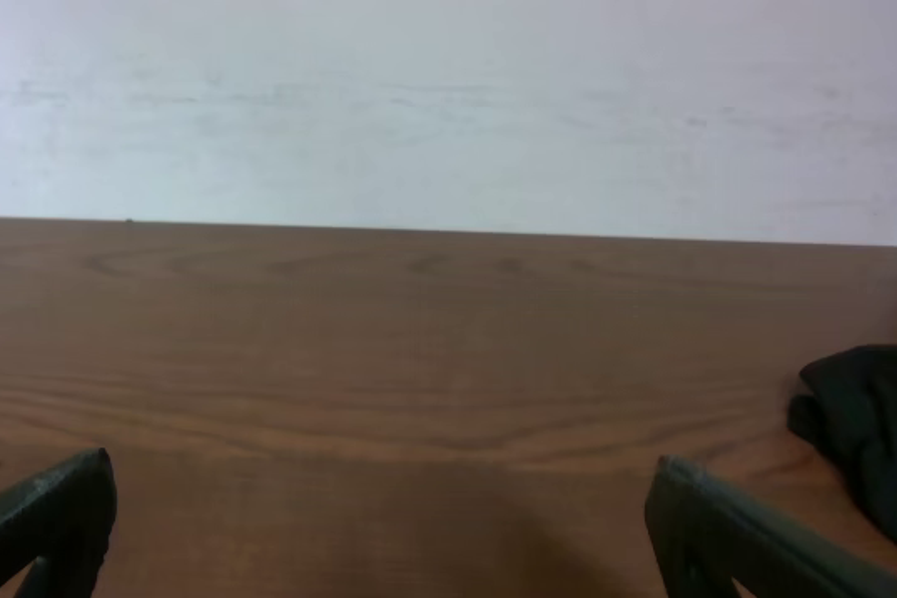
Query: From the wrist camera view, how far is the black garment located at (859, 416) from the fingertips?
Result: 356 mm
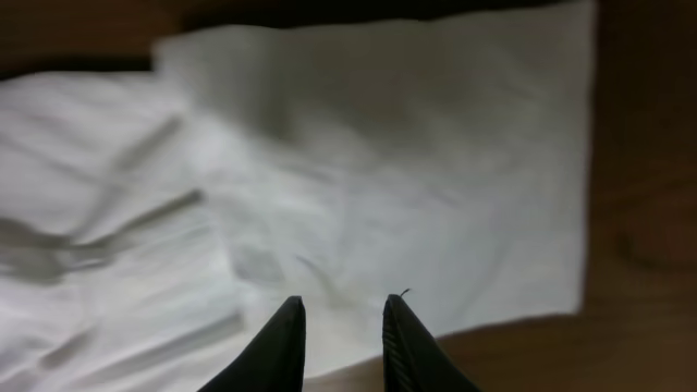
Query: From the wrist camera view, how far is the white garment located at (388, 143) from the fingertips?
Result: 109 mm
